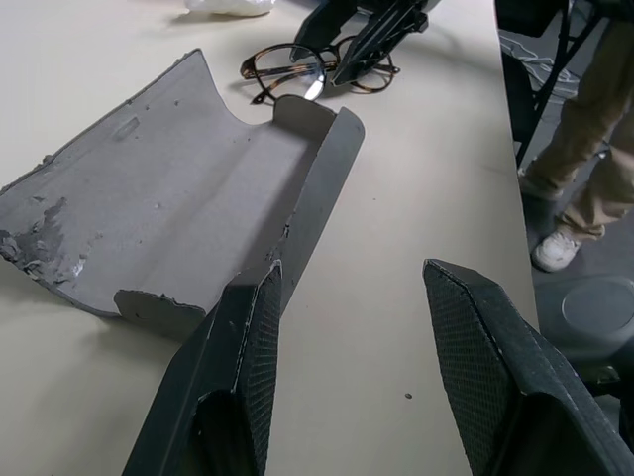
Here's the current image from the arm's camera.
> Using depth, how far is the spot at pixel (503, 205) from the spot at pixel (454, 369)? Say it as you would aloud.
Eighteen centimetres
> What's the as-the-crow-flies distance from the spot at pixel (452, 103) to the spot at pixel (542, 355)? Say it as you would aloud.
Twenty-nine centimetres
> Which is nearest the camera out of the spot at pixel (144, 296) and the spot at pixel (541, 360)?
The spot at pixel (541, 360)
